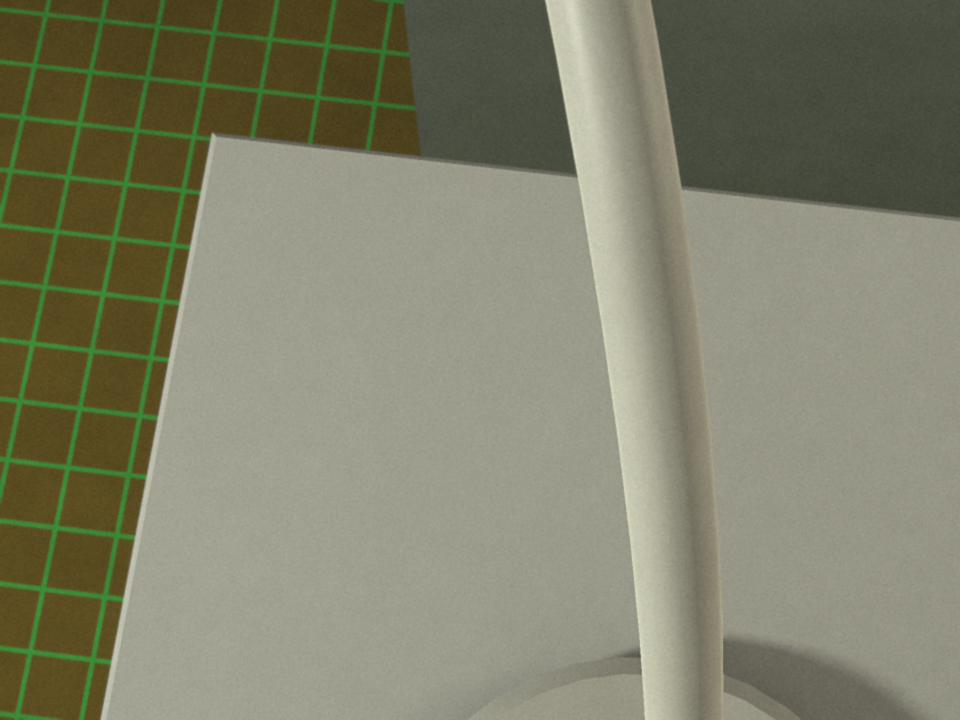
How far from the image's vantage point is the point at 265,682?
1.554ft

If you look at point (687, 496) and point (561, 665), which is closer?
point (687, 496)

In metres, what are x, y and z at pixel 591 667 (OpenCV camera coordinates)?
(0.029, 0.079, 0.459)

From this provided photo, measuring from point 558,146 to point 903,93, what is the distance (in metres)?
0.245

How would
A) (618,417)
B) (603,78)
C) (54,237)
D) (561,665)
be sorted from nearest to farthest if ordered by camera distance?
(603,78) → (618,417) → (561,665) → (54,237)

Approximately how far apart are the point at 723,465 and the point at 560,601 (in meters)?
0.059

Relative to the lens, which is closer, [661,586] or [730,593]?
[661,586]

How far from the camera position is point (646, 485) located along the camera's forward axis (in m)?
0.219

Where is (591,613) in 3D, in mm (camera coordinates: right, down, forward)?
(30, 68, 478)

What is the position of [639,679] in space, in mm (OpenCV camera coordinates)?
(41, 82, 455)

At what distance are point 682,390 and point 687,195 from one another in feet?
1.015

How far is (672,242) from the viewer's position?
0.203 meters

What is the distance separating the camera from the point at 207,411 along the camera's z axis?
49.6 centimetres

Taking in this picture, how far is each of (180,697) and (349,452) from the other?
0.080 metres

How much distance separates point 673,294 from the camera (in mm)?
205

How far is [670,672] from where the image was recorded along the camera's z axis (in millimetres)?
243

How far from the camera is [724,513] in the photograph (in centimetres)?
48.5

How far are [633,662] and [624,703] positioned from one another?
1.2 centimetres

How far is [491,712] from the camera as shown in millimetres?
455

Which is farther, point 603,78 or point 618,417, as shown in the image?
point 618,417

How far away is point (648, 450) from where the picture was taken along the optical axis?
0.215 metres

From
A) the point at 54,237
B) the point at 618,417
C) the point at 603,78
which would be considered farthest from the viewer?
the point at 54,237
